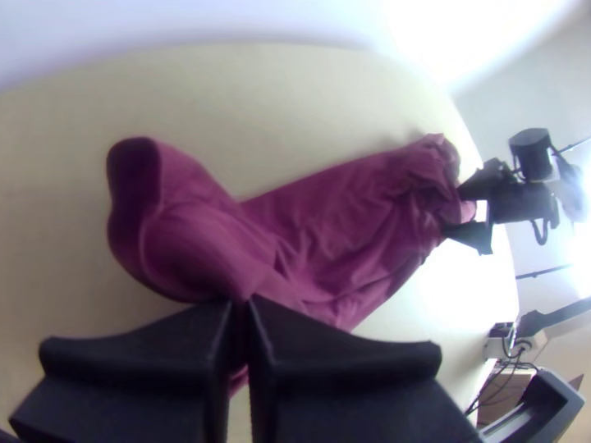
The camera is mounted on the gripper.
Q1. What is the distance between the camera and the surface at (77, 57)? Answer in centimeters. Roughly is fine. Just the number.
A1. 29

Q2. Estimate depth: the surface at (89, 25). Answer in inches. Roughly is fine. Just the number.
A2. 10

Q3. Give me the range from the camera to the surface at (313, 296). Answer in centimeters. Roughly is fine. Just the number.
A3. 27

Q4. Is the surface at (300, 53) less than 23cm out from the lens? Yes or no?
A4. no

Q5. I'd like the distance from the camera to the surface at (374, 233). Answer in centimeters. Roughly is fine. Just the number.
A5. 34

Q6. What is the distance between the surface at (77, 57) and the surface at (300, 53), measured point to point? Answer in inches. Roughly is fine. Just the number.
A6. 14

